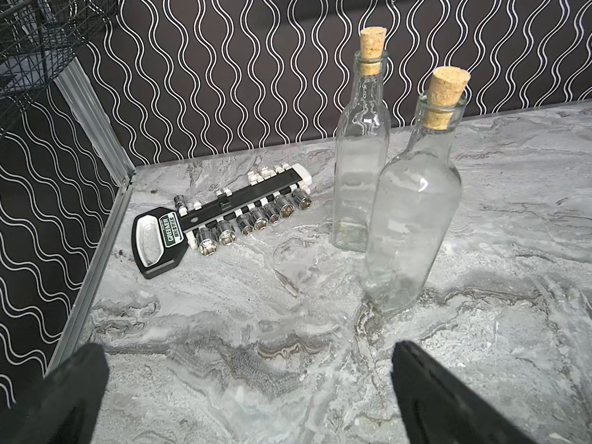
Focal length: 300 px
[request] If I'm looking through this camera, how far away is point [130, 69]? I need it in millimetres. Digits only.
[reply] 500
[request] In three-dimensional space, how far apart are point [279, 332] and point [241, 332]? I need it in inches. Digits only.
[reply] 1.9
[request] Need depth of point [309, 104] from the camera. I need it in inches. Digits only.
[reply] 24.0
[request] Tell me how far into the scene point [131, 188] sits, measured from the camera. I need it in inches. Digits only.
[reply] 23.2
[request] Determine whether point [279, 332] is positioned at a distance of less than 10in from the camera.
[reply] no
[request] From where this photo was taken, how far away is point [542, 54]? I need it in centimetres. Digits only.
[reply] 61.2
